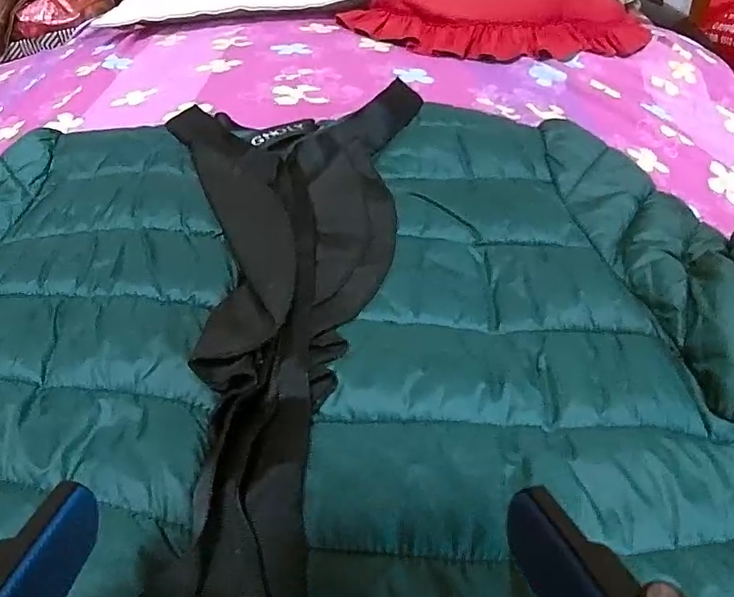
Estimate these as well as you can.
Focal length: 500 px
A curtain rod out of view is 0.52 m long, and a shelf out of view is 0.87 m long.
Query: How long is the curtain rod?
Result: 0.52 m
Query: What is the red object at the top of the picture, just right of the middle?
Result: A frilled cushion
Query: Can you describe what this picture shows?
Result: A dark green puffer jacket with black fabric down its front lies spread on a pink floral bed cover, with a red frilled cushion behind it and two gripper fingers at the bottom.
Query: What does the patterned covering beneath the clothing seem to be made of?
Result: It seems to be made of fabric.
Query: Please report the distance between the lens and the red frilled cushion located at (498, 9). [mm]
Result: 473
